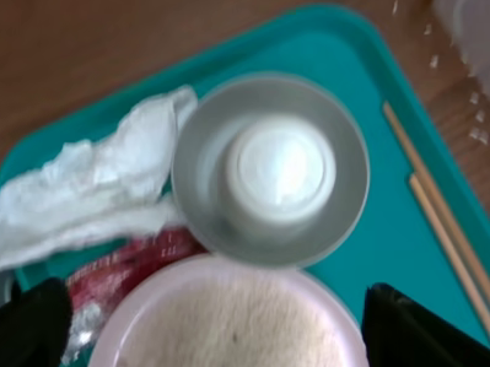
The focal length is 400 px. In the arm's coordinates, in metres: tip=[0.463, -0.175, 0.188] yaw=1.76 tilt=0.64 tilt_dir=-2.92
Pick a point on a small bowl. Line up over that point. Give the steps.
Small bowl: at (243, 231)
Going straight down, the gripper lands at: (221, 258)
Gap right in the image ≈ 0.012 m
Gap up in the image ≈ 0.016 m
Image right, in the arm's axes = (cos(yaw), sin(yaw)) = (cos(1.76), sin(1.76)) = (-0.188, 0.982)
Image up, in the arm's axes = (-sin(yaw), cos(yaw)) = (-0.982, -0.188)
Move = gap right × image right + gap up × image up = 0.012 × (-0.188, 0.982) + 0.016 × (-0.982, -0.188) = (-0.018, 0.009) m
Goal = tip + move = (0.463, -0.175) + (-0.018, 0.009) = (0.445, -0.166) m
Length of the move = √((-0.018)² + 0.009²) = 0.02012 m
Already lined up (within 0.02 m)? 0.02012 ≥ 0.02, so no
